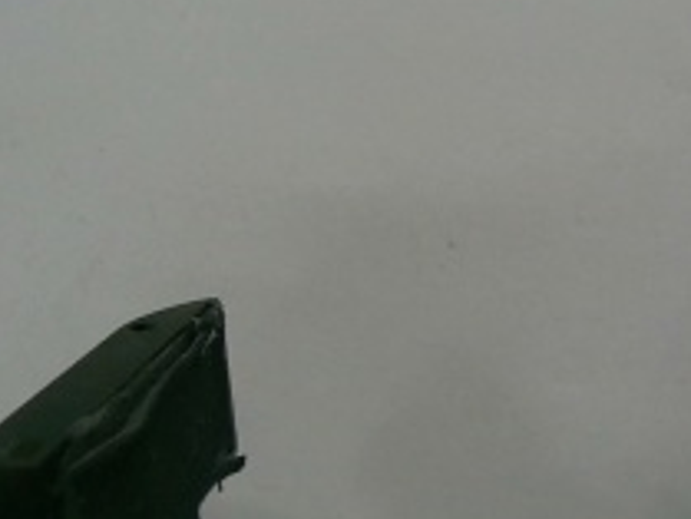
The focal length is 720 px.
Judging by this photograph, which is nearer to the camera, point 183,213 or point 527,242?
point 527,242

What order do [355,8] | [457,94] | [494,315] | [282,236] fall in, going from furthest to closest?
[355,8], [457,94], [282,236], [494,315]

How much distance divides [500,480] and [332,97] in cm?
11.0

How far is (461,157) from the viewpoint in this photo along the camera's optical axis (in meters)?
0.17

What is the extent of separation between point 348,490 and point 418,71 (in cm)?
11.4

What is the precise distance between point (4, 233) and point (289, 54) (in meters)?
0.08

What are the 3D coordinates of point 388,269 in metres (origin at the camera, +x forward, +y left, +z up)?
(0.156, -0.010, -0.002)

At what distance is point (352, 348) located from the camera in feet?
0.48

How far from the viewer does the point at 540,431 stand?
0.419ft

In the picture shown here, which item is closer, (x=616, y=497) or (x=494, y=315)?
(x=616, y=497)

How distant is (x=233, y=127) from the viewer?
190 mm

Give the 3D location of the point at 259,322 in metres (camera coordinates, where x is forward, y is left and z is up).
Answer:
(0.153, 0.017, -0.013)

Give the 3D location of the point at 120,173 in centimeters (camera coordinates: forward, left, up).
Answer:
(18.5, 5.2, 2.0)

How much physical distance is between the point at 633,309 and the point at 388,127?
0.08 m

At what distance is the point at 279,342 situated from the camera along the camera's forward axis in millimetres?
149

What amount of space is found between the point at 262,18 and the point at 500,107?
7.8cm

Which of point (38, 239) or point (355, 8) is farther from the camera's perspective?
point (355, 8)

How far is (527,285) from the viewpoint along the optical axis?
147 mm

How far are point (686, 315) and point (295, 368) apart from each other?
0.08 metres

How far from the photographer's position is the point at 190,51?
212 millimetres

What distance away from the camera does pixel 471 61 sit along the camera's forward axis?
193 millimetres

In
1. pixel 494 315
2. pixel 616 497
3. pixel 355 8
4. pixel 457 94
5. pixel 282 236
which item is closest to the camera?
pixel 616 497

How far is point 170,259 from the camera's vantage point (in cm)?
16.7
